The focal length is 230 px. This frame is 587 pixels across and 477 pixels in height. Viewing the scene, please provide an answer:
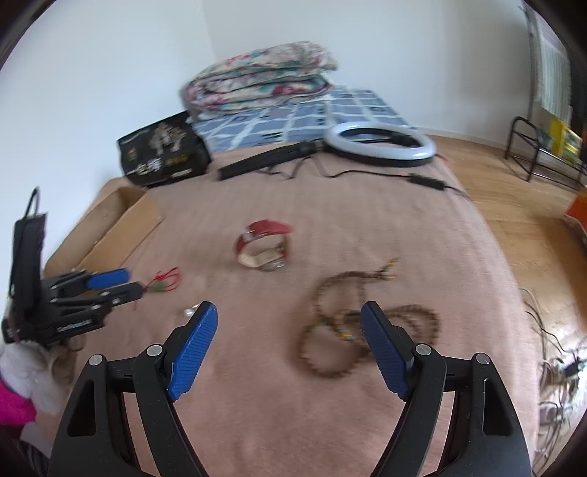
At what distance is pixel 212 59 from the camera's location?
108.4 cm

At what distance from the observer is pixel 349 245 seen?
254mm

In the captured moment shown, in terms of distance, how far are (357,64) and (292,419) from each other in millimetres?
1629

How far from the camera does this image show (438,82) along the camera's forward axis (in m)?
0.97

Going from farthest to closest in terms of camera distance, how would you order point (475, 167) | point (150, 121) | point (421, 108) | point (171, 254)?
point (421, 108)
point (475, 167)
point (150, 121)
point (171, 254)

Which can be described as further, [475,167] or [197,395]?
[475,167]

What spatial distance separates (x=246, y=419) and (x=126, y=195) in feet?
1.53

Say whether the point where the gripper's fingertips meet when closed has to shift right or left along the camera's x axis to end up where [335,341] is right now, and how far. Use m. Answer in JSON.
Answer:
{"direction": "right", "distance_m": 0.039}

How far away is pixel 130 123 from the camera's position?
639mm

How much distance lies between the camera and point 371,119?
25.28 inches

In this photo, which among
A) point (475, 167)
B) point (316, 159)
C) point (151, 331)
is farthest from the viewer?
point (475, 167)

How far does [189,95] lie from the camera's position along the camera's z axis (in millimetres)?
881

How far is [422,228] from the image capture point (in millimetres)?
253

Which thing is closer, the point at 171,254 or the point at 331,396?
the point at 331,396

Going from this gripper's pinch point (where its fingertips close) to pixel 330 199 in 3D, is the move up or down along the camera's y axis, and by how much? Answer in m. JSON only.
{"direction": "up", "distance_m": 0.102}

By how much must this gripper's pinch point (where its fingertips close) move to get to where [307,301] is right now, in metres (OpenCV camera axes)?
(0.017, 0.019, 0.083)

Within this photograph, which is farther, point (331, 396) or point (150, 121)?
point (150, 121)

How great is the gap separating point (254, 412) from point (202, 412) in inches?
1.90

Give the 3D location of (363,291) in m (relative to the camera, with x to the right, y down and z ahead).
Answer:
(0.072, 0.046, 0.207)

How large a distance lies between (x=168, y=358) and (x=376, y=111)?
0.94 m

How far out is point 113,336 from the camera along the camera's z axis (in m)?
0.20

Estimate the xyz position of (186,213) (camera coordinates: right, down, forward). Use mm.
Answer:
(-177, -52, 361)

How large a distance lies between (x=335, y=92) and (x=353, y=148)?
102.0 centimetres

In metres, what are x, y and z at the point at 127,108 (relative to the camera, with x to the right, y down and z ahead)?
(-0.639, -0.535, 0.601)

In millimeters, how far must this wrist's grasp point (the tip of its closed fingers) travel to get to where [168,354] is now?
76

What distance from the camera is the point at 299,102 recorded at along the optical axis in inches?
36.29

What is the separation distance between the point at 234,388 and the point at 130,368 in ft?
0.42
